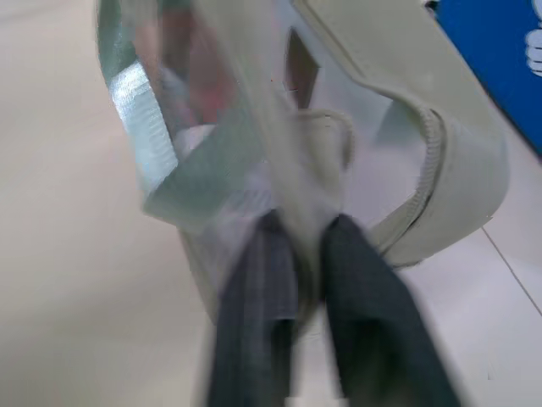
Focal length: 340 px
Quick one: depth of point (501,190)? 98 millimeters.
what is distance between point (268,270) and point (501,190) 78 millimeters.
Given 200 millimeters, is point (417,197) nearer the camera than that? Reply YES or NO. YES.
What's the straight distance from point (325,259) over to point (214,174)? 59 millimeters.
